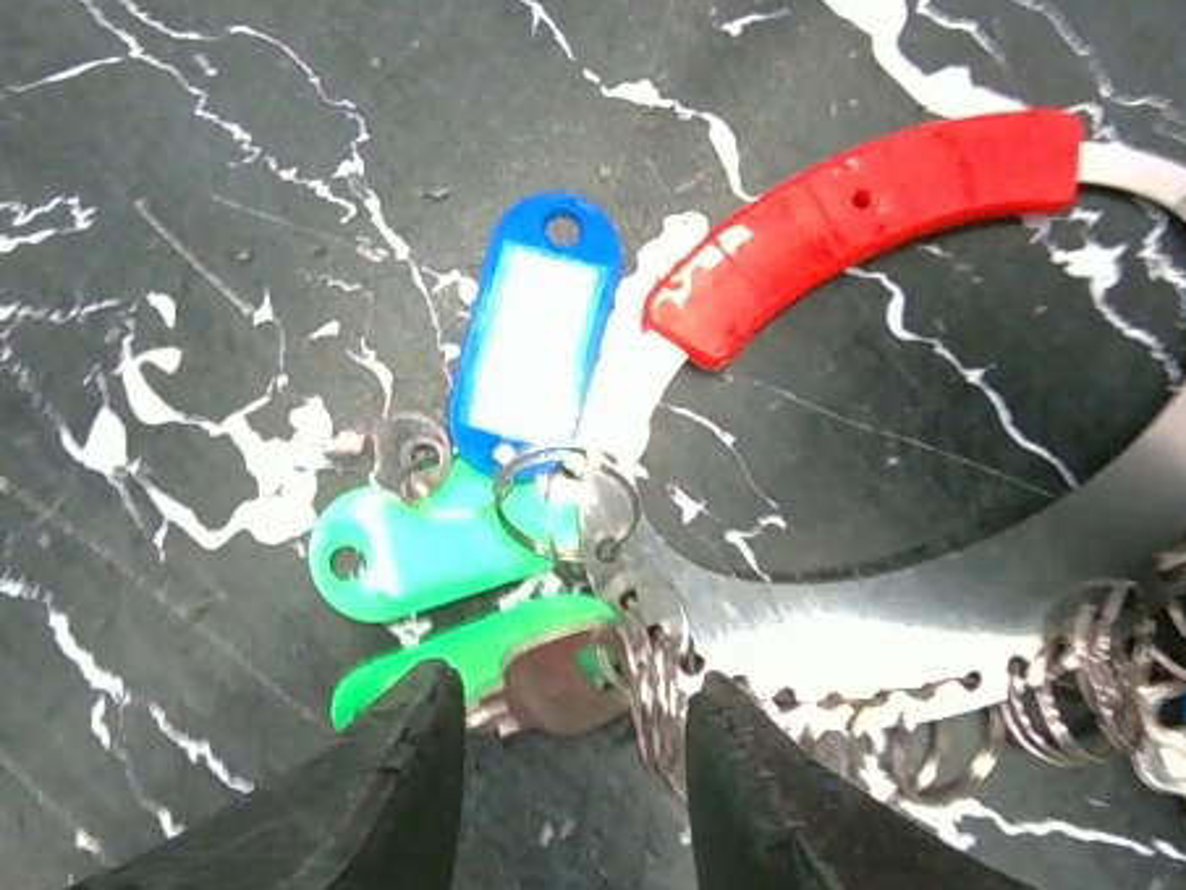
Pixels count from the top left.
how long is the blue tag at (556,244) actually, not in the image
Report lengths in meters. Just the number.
0.048
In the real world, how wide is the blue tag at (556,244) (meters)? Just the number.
0.021
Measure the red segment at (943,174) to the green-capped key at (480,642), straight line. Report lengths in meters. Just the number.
0.108
